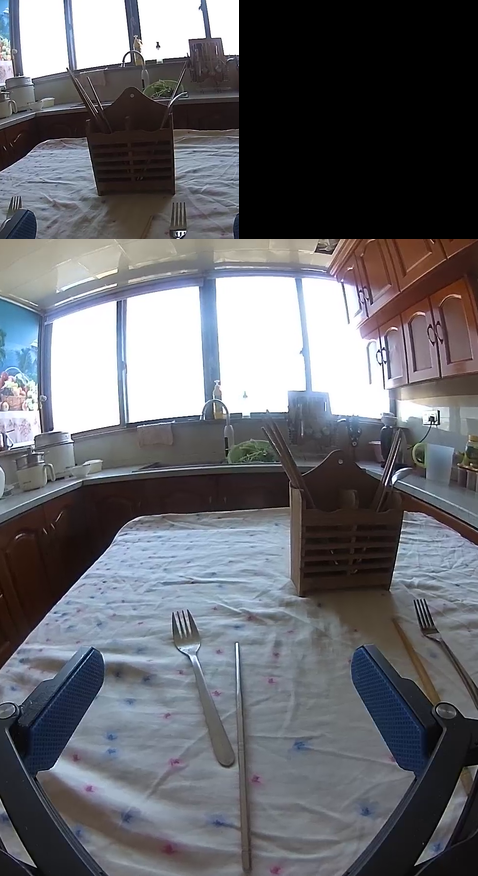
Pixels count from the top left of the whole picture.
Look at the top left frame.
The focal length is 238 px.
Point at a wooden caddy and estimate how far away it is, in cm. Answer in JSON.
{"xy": [132, 157], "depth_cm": 40.4}
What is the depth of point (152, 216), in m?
0.34
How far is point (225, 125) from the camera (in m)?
1.38
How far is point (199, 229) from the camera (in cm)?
29.9
